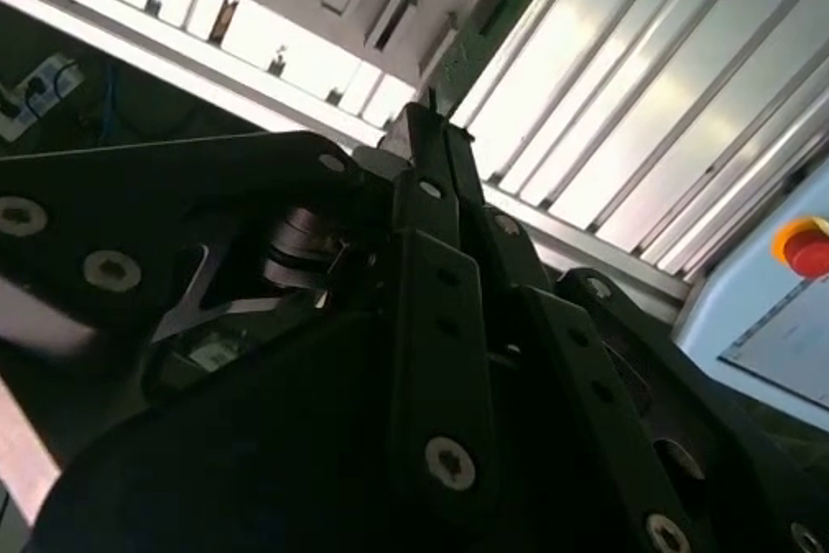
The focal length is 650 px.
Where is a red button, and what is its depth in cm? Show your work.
Pixel: (811, 254)
Opposite edges: (795, 270), (828, 237)
Size in the image = √((828 − 795)² + (270 − 237)²) = 47 px
Actual size ≈ 2.7 cm
Distance = focal length × actual size / size in the image = 650 × 2.7 / 47 = 37.3 cm
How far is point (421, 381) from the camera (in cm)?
7.4
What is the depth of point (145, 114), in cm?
132.6
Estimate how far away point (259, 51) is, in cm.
39.5
